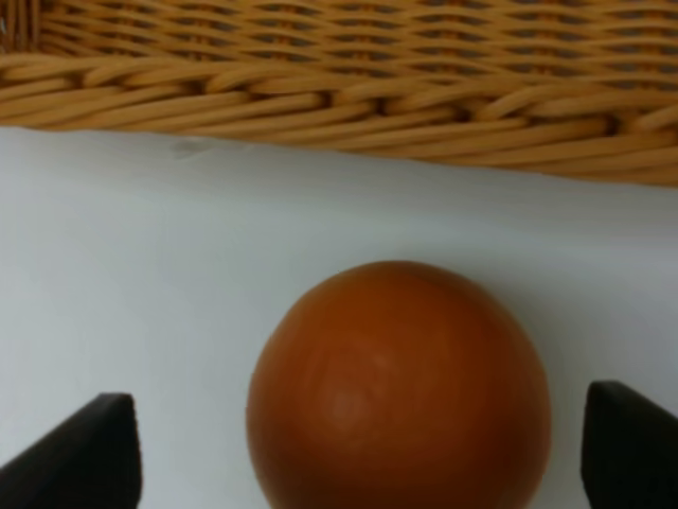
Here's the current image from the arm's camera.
Input: Report the depth value at the spot at (x=413, y=89).
A: 5.0 inches
B: 2.6 inches
Output: A
Input: Judging from the image, how far is the spot at (x=255, y=40) from the spot at (x=93, y=164)?
A: 2.6 inches
B: 4.5 inches
Output: A
Input: Find the real distance, not the image one, between the spot at (x=600, y=281) and the spot at (x=369, y=268).
A: 15.8 inches
B: 8.7 inches
C: 2.7 inches
D: 4.8 inches
Output: C
Input: Which is nearest the camera out of the spot at (x=560, y=225) and the spot at (x=369, y=268)?
A: the spot at (x=560, y=225)
B: the spot at (x=369, y=268)
Output: B
Input: Tell me how far it is between the spot at (x=413, y=89) and the spot at (x=560, y=225).
A: 5.7 inches
B: 1.5 inches
C: 3.0 inches
Output: C
Input: How far into the scene is the spot at (x=93, y=164), counting from the camera?
A: 57.8 inches
B: 30.2 inches
C: 8.2 inches
D: 15.8 inches
Output: C
